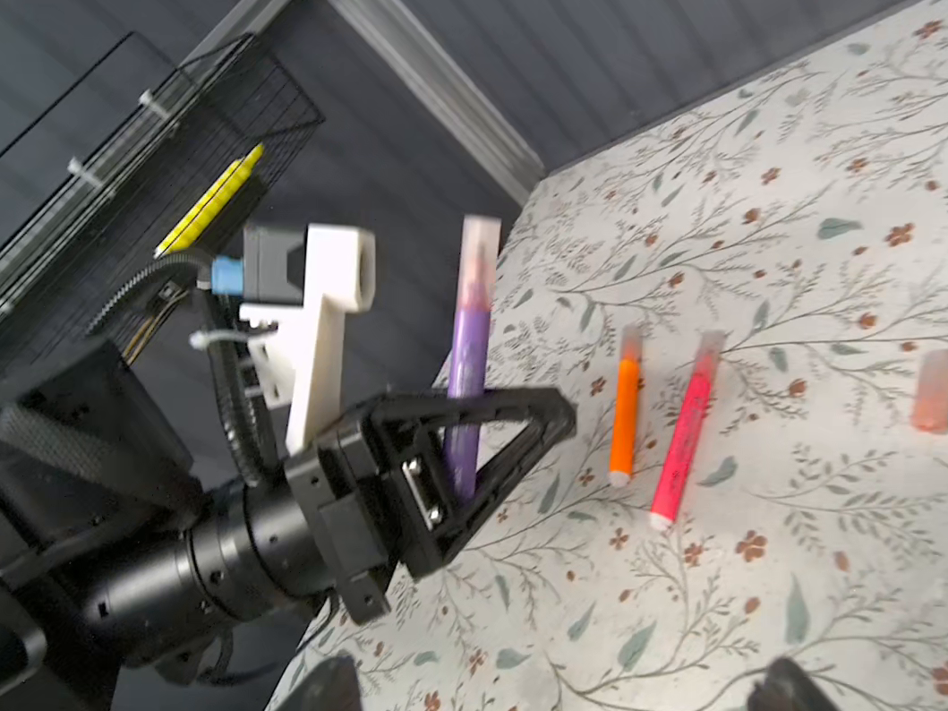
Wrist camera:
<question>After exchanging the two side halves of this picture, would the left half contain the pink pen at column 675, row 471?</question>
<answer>yes</answer>
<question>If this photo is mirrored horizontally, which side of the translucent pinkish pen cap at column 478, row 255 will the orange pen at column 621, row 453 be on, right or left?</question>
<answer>left</answer>
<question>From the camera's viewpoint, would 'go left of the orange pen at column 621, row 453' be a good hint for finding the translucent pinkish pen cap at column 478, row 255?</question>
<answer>yes</answer>
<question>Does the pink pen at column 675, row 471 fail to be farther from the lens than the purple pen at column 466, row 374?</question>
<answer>no</answer>
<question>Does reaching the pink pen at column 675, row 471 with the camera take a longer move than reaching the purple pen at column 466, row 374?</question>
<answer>yes</answer>
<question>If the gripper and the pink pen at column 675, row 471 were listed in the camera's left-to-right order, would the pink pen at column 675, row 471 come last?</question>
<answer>yes</answer>
